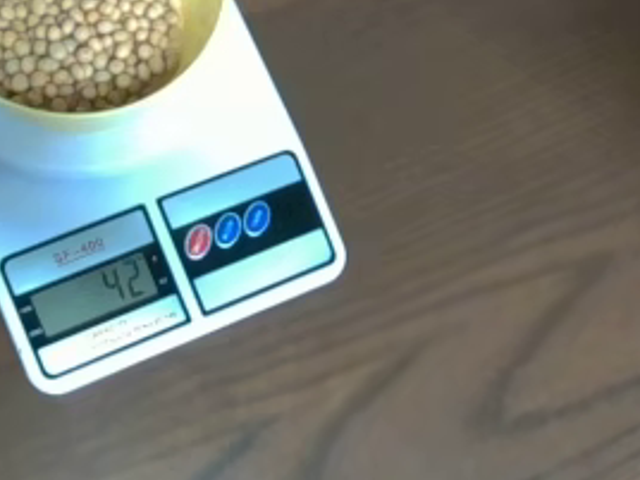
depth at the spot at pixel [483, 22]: 0.435 m
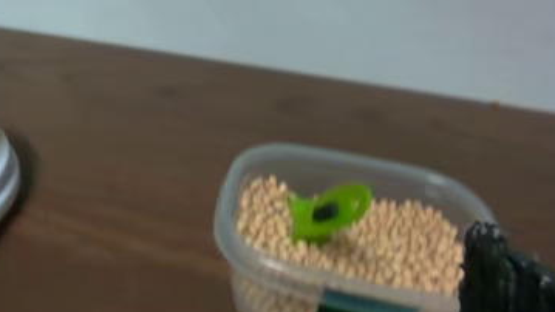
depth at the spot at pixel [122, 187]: 0.392 m
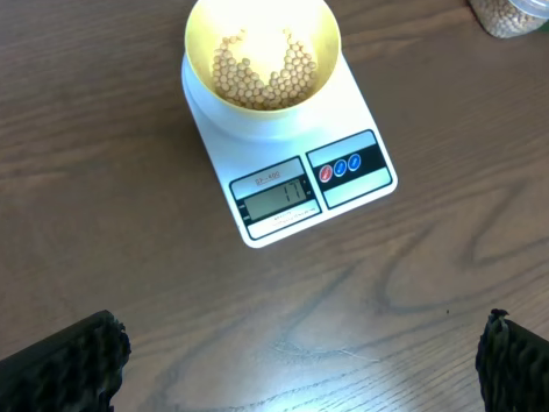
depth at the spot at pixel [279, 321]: 0.331 m
